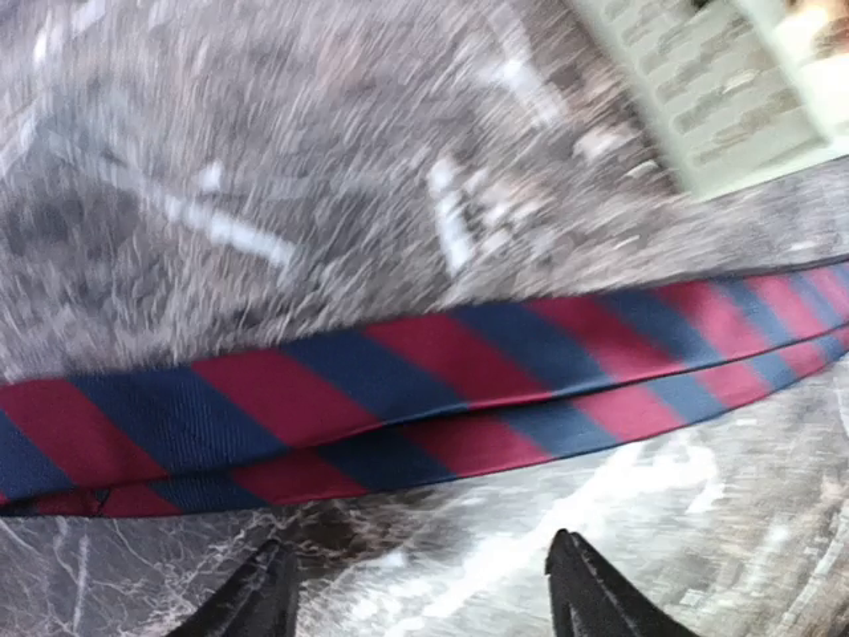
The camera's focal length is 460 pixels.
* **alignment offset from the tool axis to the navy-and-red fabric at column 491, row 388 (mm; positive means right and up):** [21, 14]
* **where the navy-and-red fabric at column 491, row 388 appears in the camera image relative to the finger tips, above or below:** above
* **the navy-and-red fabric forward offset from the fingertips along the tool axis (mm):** 52
